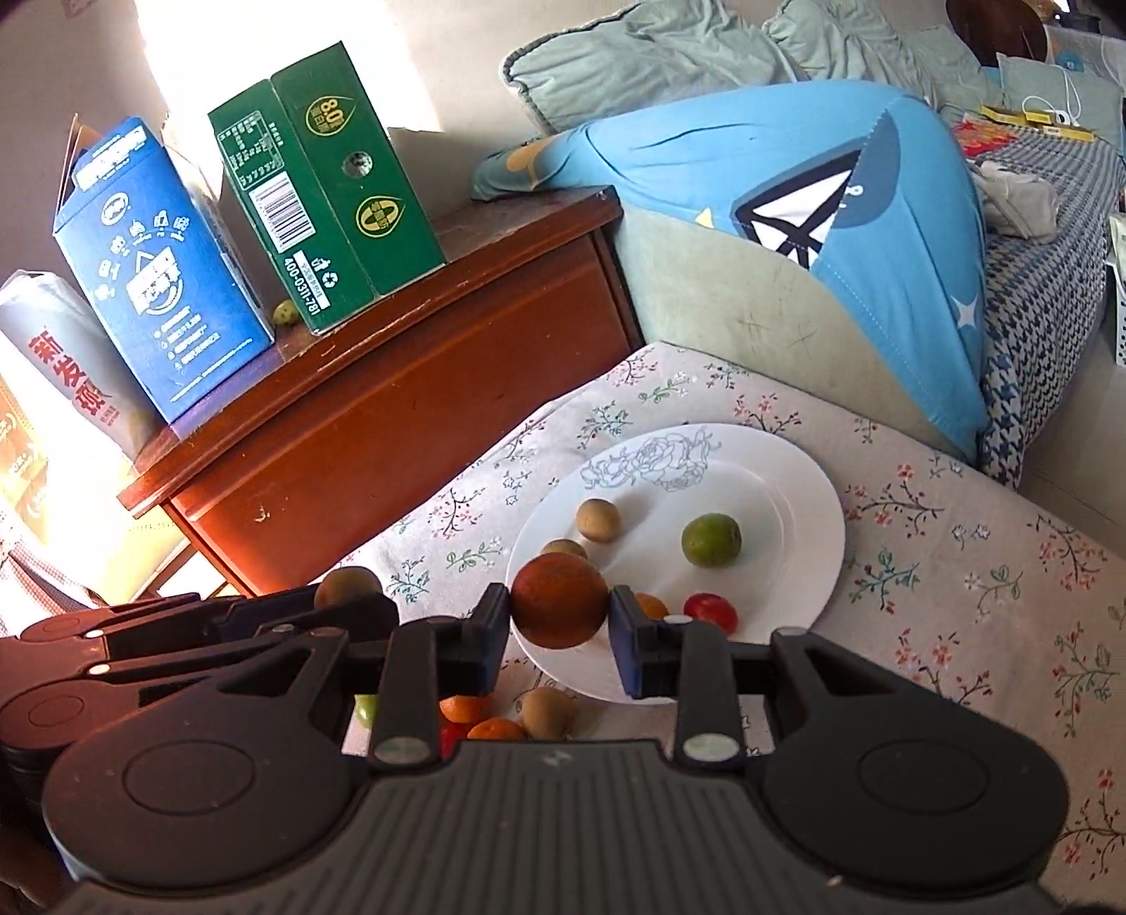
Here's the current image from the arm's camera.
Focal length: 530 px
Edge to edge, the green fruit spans 33mm.
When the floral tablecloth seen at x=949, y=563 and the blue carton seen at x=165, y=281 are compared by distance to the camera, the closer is the floral tablecloth.
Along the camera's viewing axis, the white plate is 279mm out.
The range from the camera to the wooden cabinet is 408mm.
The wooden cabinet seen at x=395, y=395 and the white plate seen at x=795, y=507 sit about 309mm from each other.
